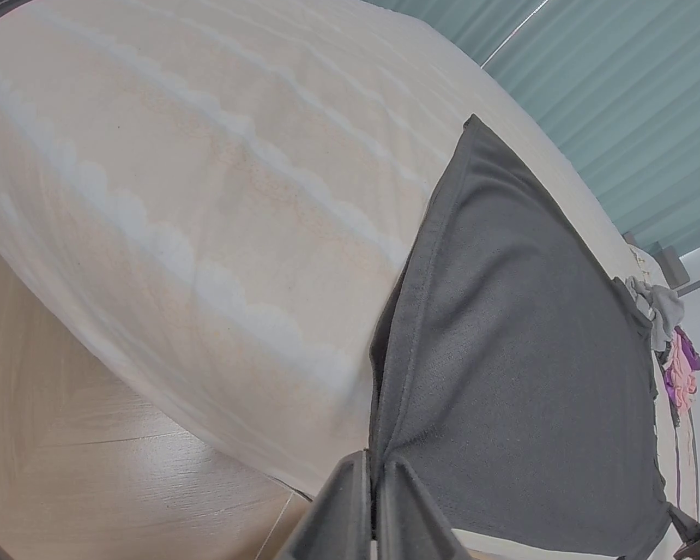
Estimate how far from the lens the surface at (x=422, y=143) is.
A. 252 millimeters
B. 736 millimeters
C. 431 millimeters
A.
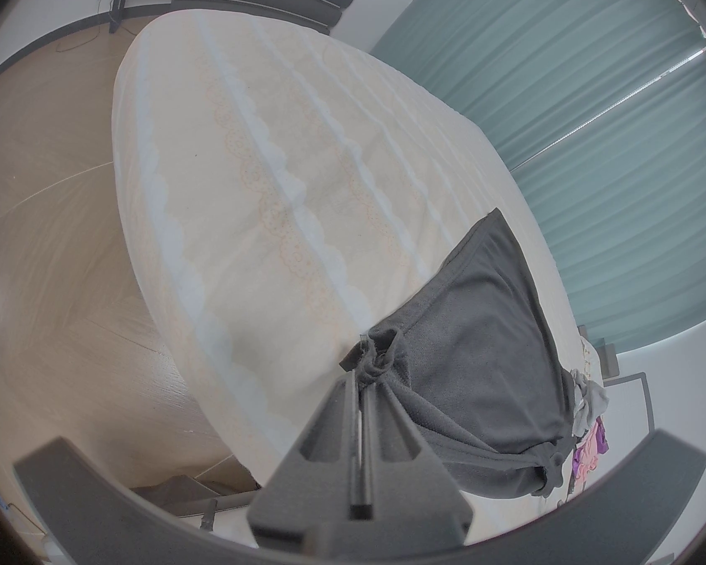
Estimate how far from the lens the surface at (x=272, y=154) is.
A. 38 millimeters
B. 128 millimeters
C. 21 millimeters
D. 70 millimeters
B.
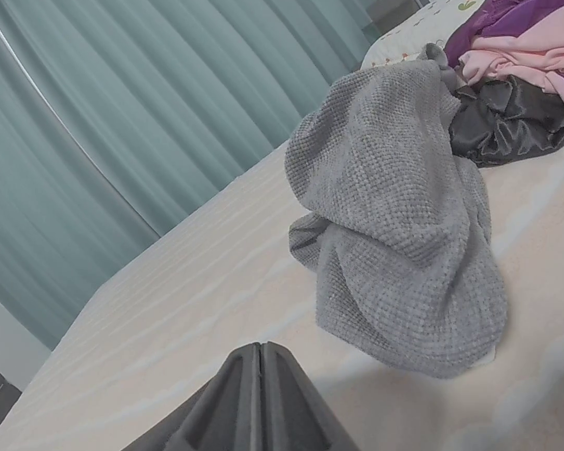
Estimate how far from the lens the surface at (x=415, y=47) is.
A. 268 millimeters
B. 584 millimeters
B.
